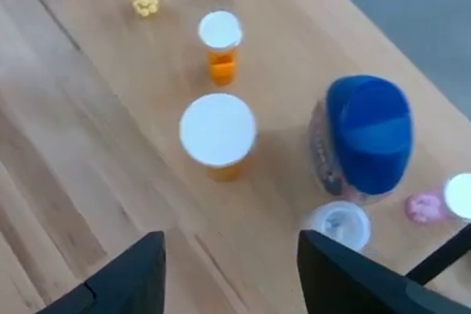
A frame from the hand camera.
### Give me the range from the camera to the white cap at (x=218, y=132).
23.9cm.

### How much distance lies between the broad white lid at (x=469, y=194) and the white cap at (x=218, y=132), point to point?
14.5cm.

### What's the grasp width for the white cap at (x=218, y=132)?
4.5cm.

